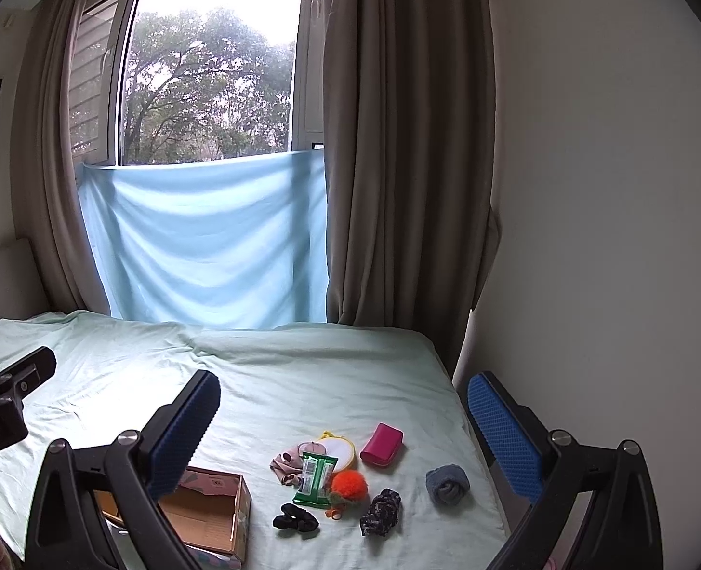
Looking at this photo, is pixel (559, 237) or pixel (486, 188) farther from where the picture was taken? pixel (486, 188)
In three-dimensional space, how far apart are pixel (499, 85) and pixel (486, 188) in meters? 0.380 meters
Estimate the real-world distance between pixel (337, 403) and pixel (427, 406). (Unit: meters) 0.237 meters
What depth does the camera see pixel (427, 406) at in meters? 0.719 meters
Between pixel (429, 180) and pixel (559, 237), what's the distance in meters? 0.472 meters
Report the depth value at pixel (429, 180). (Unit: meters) 0.909 meters
